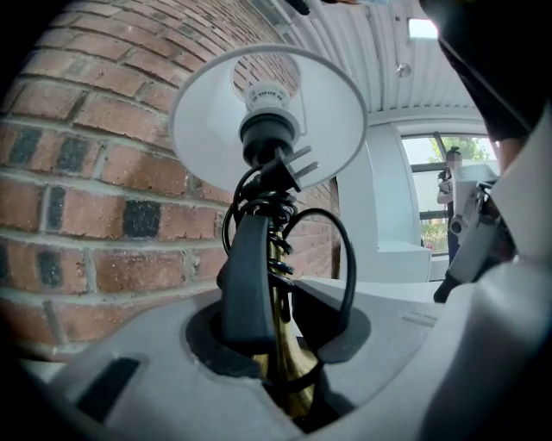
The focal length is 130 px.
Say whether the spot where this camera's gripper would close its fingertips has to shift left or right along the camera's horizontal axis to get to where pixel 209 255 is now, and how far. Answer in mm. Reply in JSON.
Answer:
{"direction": "left", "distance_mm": 108}

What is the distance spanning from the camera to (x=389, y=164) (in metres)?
1.54

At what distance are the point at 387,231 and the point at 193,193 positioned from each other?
7.155 ft

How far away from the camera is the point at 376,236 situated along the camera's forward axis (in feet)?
2.33

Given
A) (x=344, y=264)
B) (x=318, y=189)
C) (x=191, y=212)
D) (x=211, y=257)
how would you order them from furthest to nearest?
(x=344, y=264)
(x=318, y=189)
(x=211, y=257)
(x=191, y=212)

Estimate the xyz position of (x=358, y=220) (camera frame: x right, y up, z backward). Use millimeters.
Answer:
(538, -15, -781)

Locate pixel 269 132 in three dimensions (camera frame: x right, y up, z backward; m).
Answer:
(-0.006, 0.075, -0.101)

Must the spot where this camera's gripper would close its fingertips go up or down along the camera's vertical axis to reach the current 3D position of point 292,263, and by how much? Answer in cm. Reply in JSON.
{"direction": "down", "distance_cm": 8.6}

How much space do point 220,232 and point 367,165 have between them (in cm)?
99.5

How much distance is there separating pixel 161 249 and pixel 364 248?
3.120 feet

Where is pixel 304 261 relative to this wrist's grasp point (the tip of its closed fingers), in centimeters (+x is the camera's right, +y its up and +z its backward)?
(9.1, -10.4, -35.0)

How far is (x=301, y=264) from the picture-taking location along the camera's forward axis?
43.8 centimetres

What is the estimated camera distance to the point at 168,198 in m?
0.13

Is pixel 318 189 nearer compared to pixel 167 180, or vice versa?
pixel 167 180

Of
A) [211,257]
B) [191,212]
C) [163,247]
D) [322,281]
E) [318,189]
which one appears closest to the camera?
[163,247]

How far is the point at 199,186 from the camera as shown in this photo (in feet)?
0.56

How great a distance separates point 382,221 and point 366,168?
4.168ft

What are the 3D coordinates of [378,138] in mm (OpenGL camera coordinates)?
(1668, 1332, -1624)

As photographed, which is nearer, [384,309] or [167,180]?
[167,180]

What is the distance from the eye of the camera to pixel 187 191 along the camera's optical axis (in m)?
0.15

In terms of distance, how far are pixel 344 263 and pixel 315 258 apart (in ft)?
1.26

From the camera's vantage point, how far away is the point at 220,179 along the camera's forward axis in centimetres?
14.4

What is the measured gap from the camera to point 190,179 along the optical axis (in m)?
0.16

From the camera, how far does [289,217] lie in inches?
3.91

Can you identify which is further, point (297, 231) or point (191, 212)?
point (297, 231)

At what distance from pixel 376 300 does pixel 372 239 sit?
62.6 cm

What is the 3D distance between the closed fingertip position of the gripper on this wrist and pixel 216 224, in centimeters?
13.7
